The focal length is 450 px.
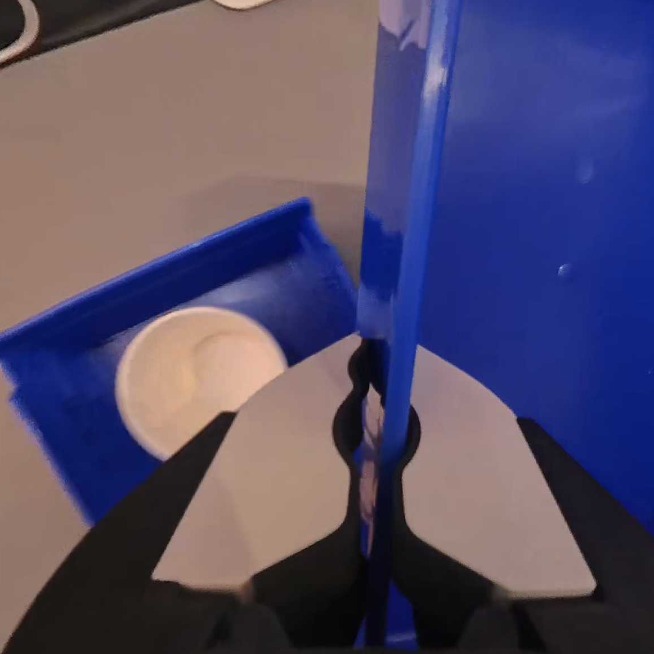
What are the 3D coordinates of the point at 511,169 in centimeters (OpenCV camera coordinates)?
(7.4, -6.0, 17.9)

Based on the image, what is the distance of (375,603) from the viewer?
9.9 cm

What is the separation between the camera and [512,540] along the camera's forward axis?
0.063m

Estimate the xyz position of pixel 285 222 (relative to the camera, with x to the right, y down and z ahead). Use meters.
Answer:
(-0.024, -0.067, 0.319)

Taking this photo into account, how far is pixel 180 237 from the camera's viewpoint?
1.300 ft

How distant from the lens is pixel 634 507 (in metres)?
0.218

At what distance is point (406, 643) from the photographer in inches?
6.16

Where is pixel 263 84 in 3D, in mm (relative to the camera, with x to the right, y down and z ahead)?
(-46, -193, 405)

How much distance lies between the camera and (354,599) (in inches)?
4.13

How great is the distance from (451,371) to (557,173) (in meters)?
0.124

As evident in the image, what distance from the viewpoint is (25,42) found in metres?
0.385

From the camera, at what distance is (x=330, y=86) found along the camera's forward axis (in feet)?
1.342

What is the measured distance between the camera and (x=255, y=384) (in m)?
0.264

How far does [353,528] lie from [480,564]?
21 millimetres
